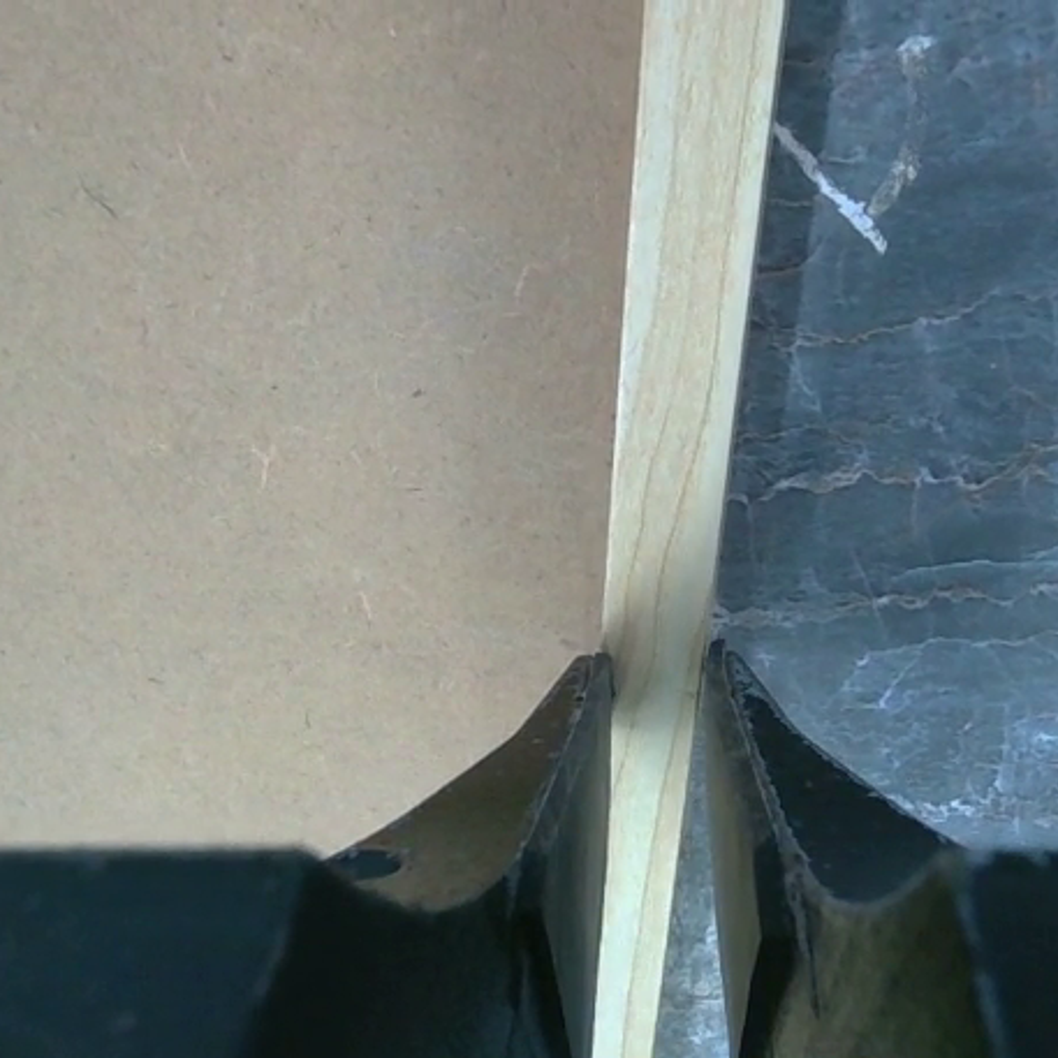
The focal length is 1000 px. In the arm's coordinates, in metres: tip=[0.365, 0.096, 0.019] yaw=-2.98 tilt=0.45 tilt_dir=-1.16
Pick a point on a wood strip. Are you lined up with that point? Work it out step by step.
Wood strip: at (663, 542)
Going straight down, the gripper lands at: (658, 668)
Offset right in the picture ≈ 0.001 m
Offset up in the picture ≈ 0.020 m
Picture right, in the arm's axes = (cos(yaw), sin(yaw)) = (cos(-2.98), sin(-2.98)) = (-0.987, -0.161)
Picture up, in the arm's axes = (-sin(yaw), cos(yaw)) = (0.161, -0.987)
Move = offset right × picture right + offset up × picture up = 0.001 × (-0.987, -0.161) + 0.020 × (0.161, -0.987) = (0.002, -0.020) m
Goal = tip + move = (0.365, 0.096) + (0.002, -0.020) = (0.367, 0.076) m
Distance to move = √(0.002² + (-0.020)²) = 0.02010 m
Lined up (within 0.02 m)? 0.02010 ≥ 0.02, so no
